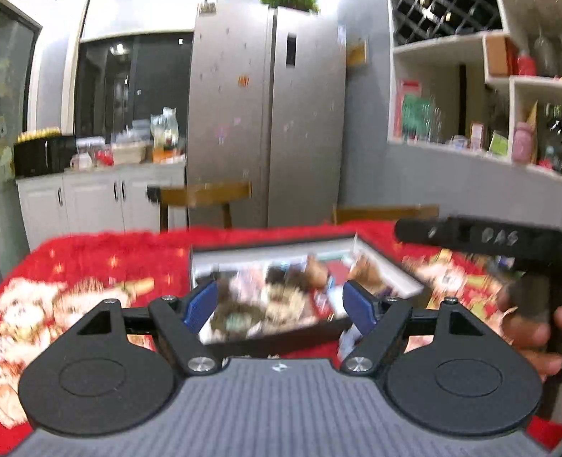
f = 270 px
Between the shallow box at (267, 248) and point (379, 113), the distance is 1.24 m.
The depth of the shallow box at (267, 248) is 0.47 m.
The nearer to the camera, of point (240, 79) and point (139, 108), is point (240, 79).
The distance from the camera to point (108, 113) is 1.71 m.
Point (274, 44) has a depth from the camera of 1.23 m.
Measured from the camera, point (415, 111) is 1.11 m away.
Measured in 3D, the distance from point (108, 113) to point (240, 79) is 1.30 m.
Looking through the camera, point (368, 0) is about 1.17 m away.
